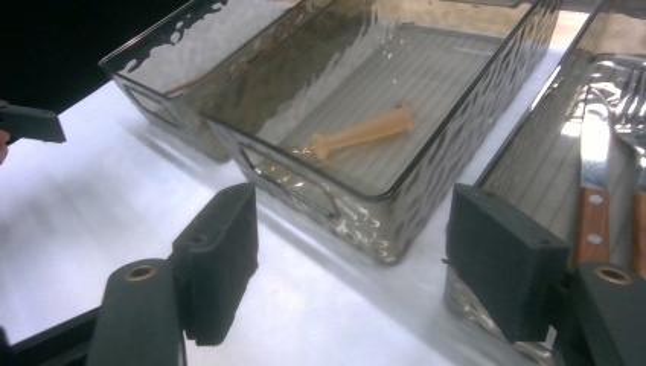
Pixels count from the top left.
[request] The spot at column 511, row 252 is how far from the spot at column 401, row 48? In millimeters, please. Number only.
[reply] 318
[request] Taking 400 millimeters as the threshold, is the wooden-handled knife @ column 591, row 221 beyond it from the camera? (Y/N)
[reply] N
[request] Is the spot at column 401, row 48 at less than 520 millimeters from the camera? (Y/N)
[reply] Y
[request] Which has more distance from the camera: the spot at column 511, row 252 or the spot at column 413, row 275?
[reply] spot at column 413, row 275
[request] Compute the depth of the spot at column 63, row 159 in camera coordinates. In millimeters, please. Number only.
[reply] 371
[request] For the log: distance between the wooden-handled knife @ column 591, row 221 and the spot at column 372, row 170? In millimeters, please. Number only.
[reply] 136
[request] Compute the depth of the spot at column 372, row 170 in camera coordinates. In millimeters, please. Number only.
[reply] 254
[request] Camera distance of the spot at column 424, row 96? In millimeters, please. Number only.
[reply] 292
